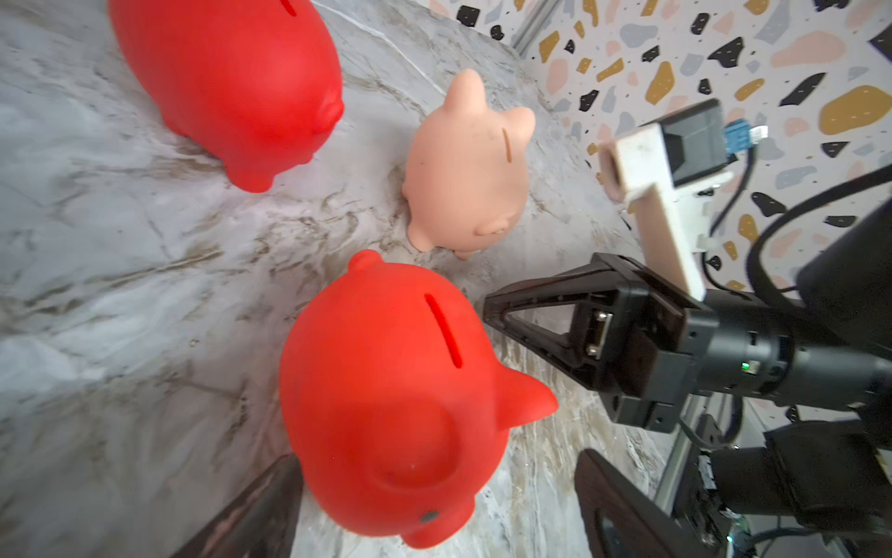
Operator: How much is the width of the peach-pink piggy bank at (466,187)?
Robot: 3.8 inches
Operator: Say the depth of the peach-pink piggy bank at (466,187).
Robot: 8.9 inches
